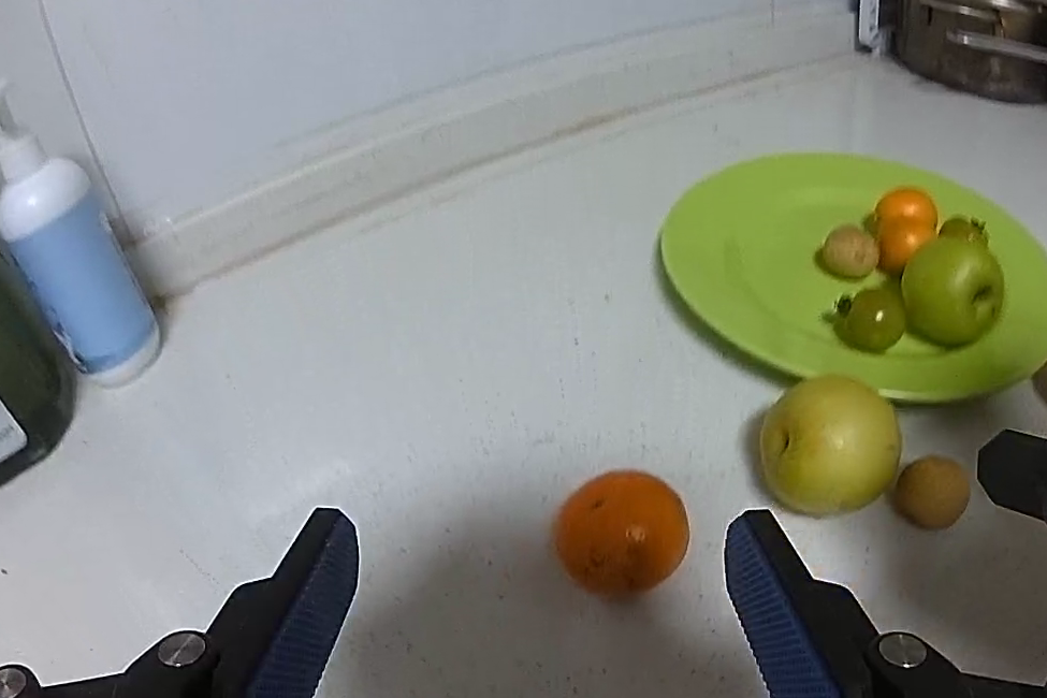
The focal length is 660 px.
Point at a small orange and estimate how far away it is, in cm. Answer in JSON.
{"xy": [623, 533], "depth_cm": 19.0}
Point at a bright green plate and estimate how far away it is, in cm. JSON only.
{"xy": [742, 237], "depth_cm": 34.4}
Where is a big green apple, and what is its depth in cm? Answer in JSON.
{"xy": [831, 436], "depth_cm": 19.4}
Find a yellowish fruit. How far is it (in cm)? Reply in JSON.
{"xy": [933, 490], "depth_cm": 19.5}
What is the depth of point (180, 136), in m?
0.36
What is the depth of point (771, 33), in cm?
55.2
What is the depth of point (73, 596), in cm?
22.2
